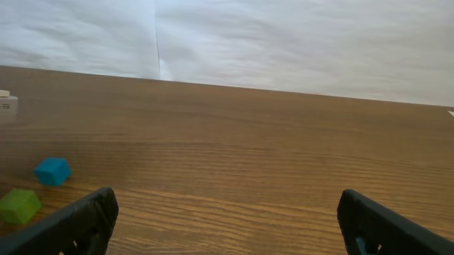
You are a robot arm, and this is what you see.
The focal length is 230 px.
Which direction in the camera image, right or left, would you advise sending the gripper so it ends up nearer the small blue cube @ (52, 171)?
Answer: Left
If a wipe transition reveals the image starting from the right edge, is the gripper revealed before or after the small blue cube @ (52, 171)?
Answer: Before
